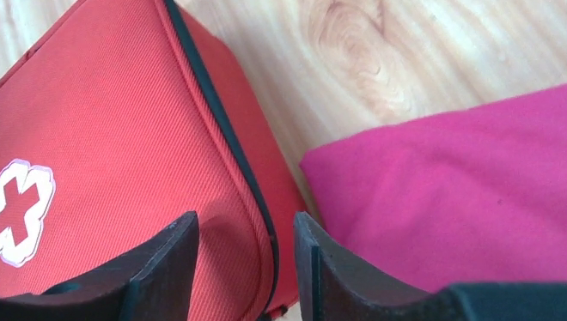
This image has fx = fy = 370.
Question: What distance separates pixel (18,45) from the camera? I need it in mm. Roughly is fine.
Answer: Depth: 404 mm.

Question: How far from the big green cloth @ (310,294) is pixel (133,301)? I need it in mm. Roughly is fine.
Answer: I don't see a big green cloth.

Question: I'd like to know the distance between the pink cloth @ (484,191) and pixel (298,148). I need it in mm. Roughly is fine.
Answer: About 114 mm apart.

